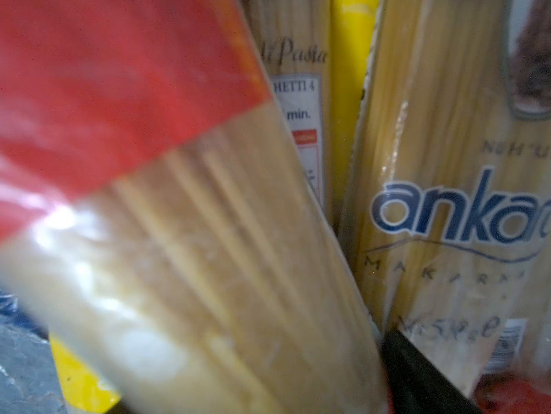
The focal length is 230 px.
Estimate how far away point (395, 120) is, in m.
0.070
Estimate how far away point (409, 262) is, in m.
0.080
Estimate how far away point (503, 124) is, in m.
0.066
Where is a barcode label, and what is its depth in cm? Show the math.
Pixel: (507, 348)
Edges: (495, 373), (521, 318)
Apparent span = √((521 − 495)² + (373 − 318)²) = 61 px
Real span ≈ 3.6 cm
Distance from the camera = focal length × real span ÷ apparent span = 230 × 3.6 ÷ 61 = 13.6 cm
